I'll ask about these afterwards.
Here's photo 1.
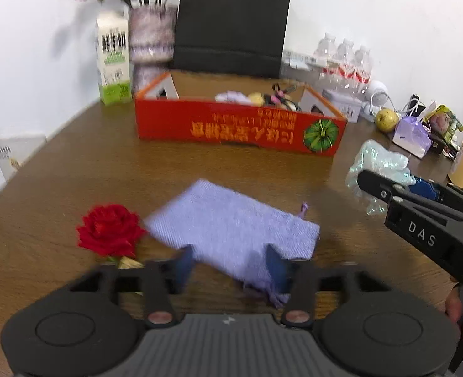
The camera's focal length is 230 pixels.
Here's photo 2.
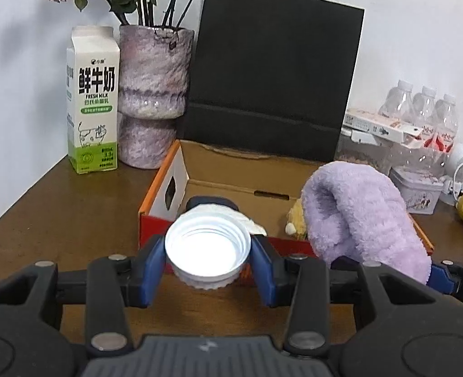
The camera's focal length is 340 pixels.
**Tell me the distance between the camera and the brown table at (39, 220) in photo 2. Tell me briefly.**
It's 0.381 metres away.

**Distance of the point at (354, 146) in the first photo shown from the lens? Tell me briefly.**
It's 0.421 metres away.

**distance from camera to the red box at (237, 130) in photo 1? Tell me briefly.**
Somewhere near 0.334 metres.

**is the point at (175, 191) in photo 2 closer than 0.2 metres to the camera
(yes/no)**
no

